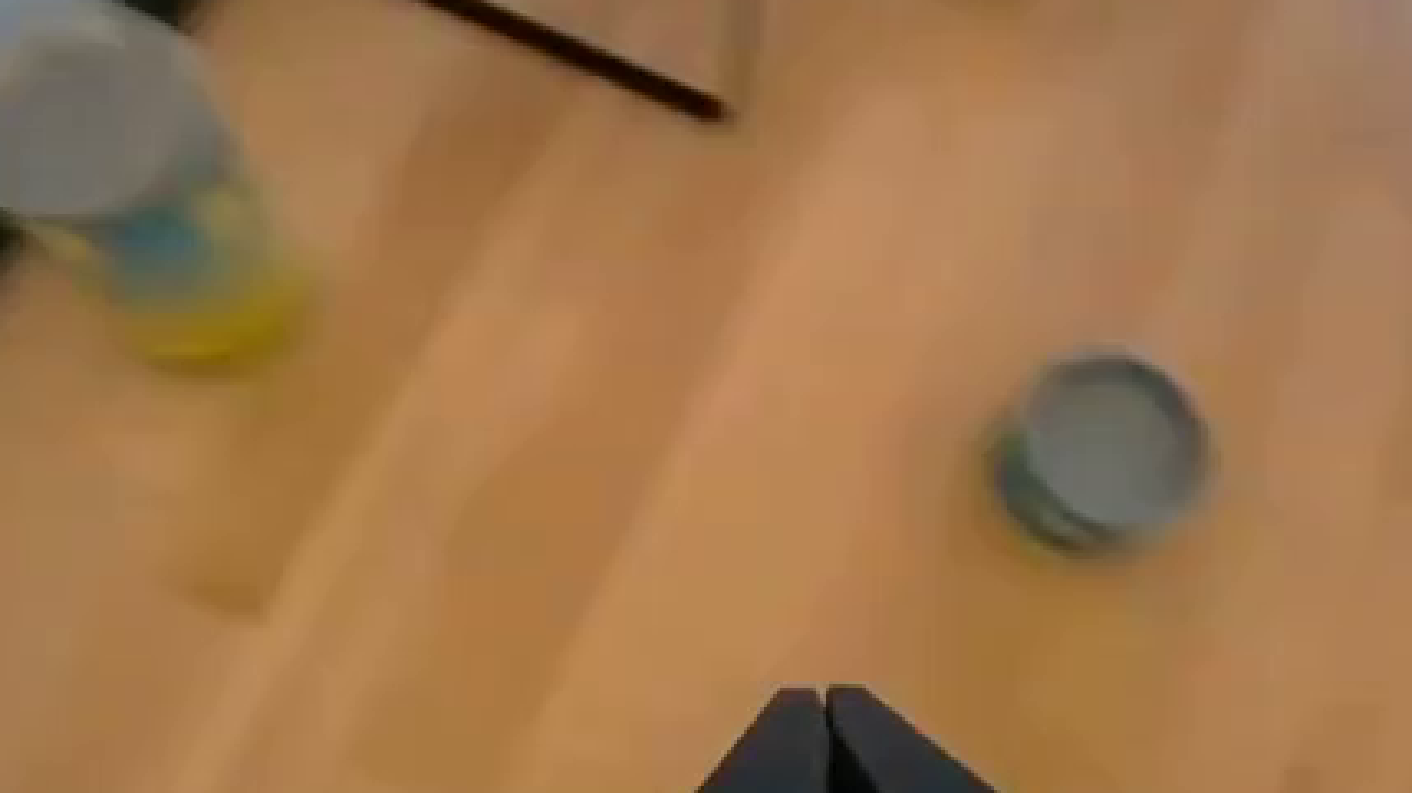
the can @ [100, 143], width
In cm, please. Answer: 5.9 cm
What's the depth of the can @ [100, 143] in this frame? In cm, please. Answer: 28.2 cm
